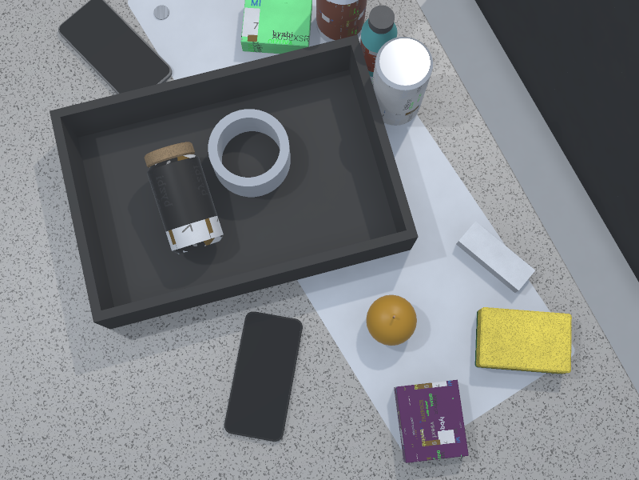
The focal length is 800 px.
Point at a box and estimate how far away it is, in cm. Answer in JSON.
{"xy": [276, 26], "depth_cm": 102.3}
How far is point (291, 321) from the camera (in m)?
0.964
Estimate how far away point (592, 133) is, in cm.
155.1
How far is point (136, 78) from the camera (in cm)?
102.9
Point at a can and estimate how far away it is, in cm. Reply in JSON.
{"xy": [401, 78], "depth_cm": 90.9}
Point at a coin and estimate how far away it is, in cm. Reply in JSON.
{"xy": [161, 12], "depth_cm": 105.6}
